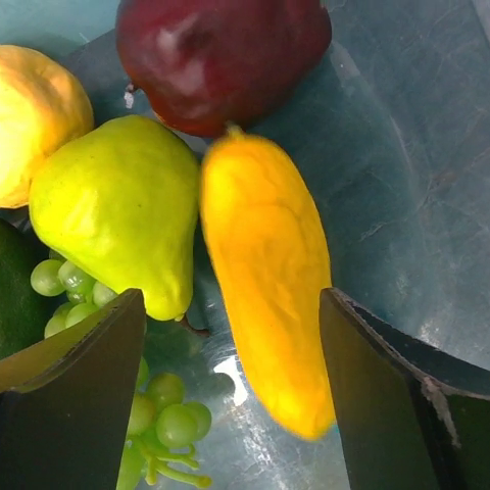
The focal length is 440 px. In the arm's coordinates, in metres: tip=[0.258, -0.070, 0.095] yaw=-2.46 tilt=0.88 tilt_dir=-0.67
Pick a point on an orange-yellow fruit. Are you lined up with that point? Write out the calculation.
Orange-yellow fruit: at (264, 265)
Spot straight below the gripper: (243, 291)
Offset right in the image ≈ 0.008 m
Offset up in the image ≈ 0.009 m
Image right, in the arm's axes = (cos(yaw), sin(yaw)) = (cos(-2.46), sin(-2.46)) = (-0.777, -0.630)
Image up, in the arm's axes = (-sin(yaw), cos(yaw)) = (0.630, -0.777)
Move = offset right × image right + offset up × image up = 0.008 × (-0.777, -0.630) + 0.009 × (0.630, -0.777) = (-0.001, -0.012) m
New position = tip + move = (0.258, -0.070) + (-0.001, -0.012) = (0.257, -0.082) m
Distance to move = √((-0.001)² + (-0.012)²) = 0.012 m
Lined up (within 0.02 m)? 0.012 < 0.02, so yes
